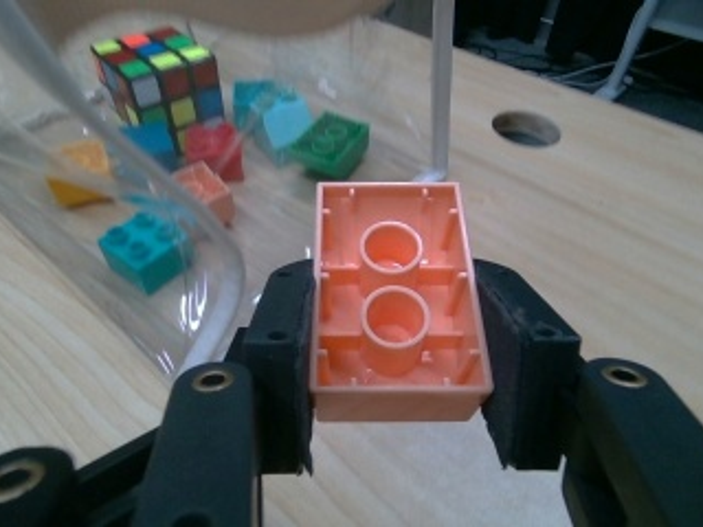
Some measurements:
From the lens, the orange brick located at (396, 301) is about 9.1 centimeters away.
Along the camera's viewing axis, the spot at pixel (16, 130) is 31.4 centimeters out.
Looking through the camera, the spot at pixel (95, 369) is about 20.1 centimeters away.
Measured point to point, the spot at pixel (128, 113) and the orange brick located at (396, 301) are 25.1 centimeters apart.
